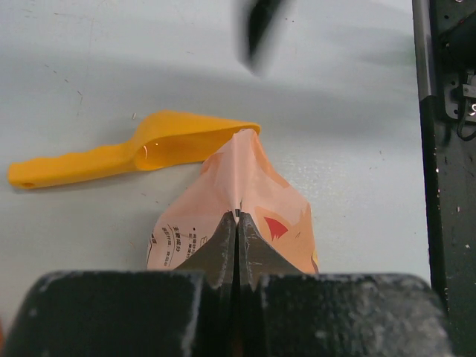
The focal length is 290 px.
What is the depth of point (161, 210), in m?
0.288
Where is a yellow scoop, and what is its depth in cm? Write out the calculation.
Pixel: (169, 137)
Opposite edges: (9, 167), (252, 123)
Apparent size = sqrt((252 - 9)^2 + (167 - 123)^2) = 247 px
True size ≈ 22.1 cm
Depth = focal length * true size / apparent size = 290 * 22.1 / 247 = 25.9 cm
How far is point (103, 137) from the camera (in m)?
0.296
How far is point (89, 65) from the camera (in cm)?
31.1
